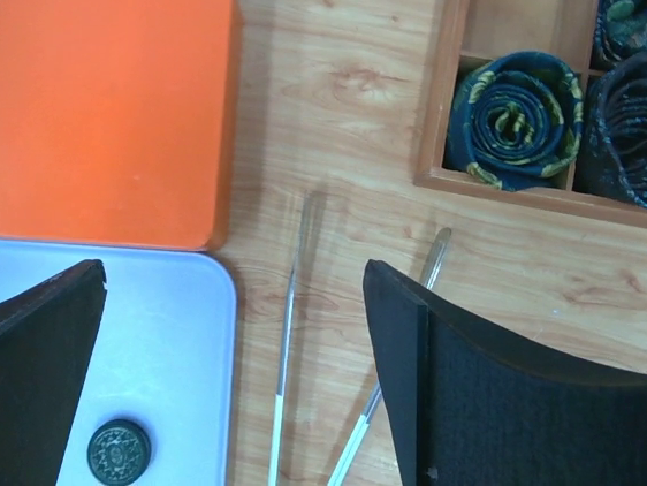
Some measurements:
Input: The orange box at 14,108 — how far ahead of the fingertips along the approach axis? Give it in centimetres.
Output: Approx. 18.8 centimetres.
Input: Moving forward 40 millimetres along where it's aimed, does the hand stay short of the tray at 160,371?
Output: Yes.
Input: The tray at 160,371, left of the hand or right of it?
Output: Left.
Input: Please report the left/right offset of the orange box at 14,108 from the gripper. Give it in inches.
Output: Left 6.2 inches.
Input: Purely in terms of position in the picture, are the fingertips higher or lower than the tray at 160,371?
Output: Higher.
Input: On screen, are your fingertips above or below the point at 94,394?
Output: Above.
